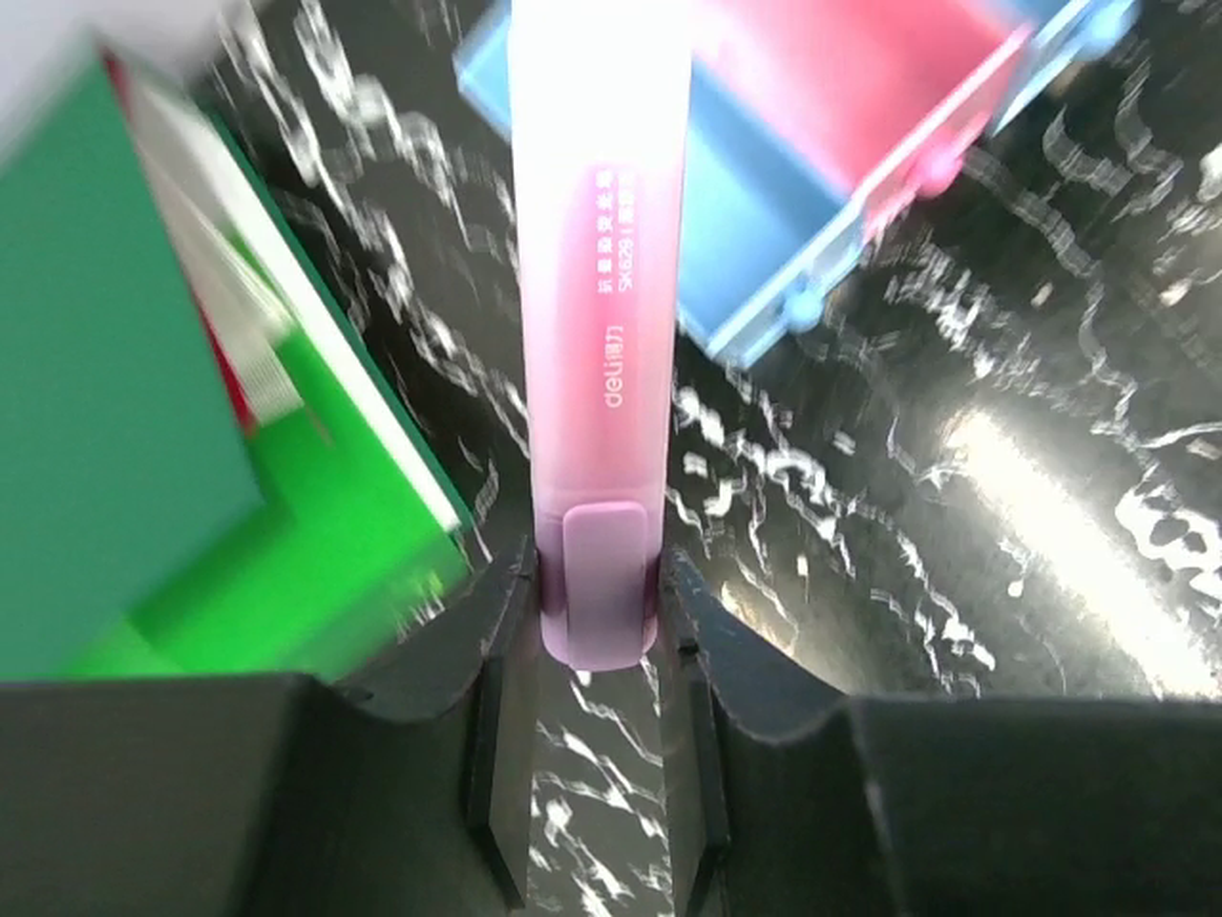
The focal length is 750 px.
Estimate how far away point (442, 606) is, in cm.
40.0
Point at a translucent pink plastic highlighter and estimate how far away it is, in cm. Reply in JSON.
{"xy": [600, 67], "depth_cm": 9.1}
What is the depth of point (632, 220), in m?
0.101
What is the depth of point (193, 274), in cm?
38.5
